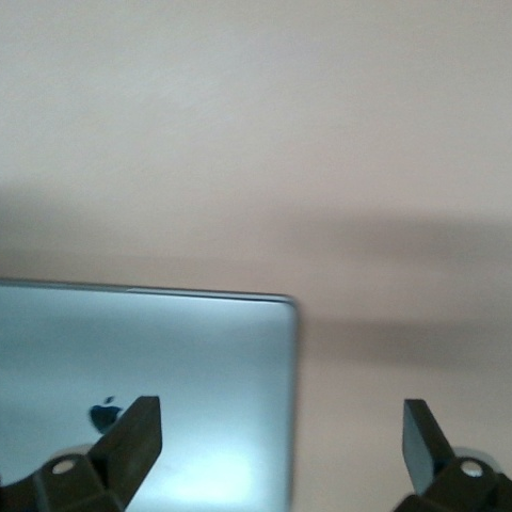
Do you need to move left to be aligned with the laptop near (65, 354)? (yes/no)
Yes

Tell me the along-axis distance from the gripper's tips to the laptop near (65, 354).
Approximately 6.2 inches

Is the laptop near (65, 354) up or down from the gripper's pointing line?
Down

